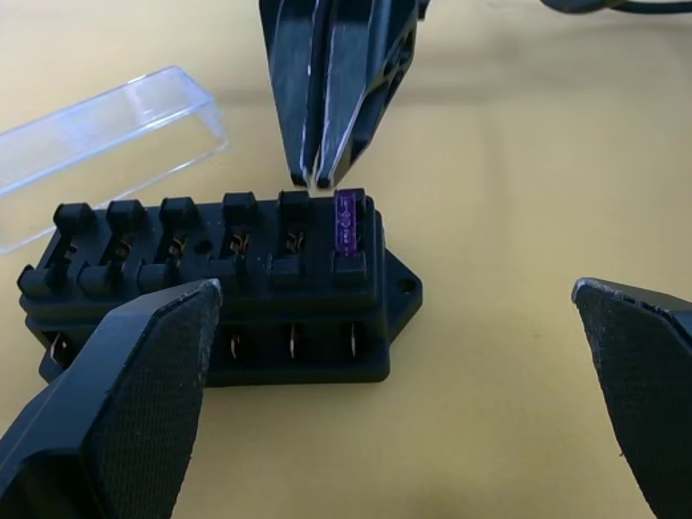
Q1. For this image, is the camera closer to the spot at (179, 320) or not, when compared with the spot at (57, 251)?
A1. Yes.

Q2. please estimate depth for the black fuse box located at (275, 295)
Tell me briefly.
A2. Somewhere near 0.129 m.

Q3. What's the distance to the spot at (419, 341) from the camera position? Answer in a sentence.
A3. The camera is 0.153 m from the spot at (419, 341).

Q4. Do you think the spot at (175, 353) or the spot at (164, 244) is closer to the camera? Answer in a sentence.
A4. Pretty sure it's the spot at (175, 353).

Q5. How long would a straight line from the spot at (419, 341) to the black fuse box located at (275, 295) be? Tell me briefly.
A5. Roughly 0.048 m in a straight line.

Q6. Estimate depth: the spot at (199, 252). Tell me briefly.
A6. 0.143 m, roughly.

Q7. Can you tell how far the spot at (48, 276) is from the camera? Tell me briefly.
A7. Maybe 0.134 m.

